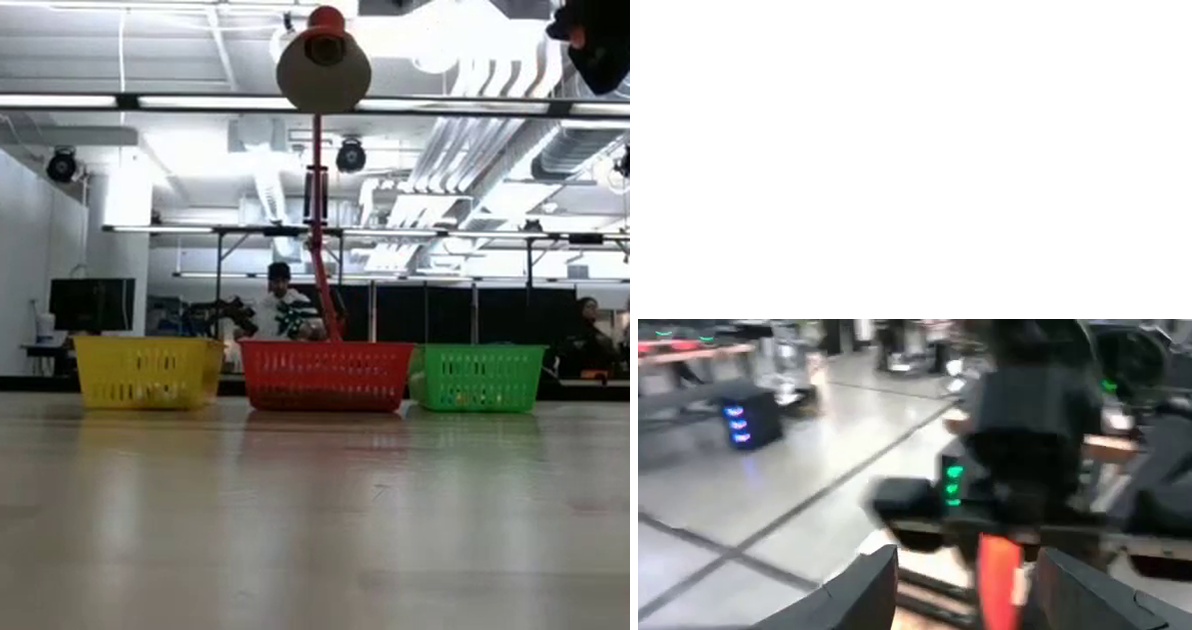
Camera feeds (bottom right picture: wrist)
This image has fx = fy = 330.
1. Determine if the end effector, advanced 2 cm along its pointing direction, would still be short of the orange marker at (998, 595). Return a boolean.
True
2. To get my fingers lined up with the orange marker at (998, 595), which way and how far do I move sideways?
Right by 0.6 in
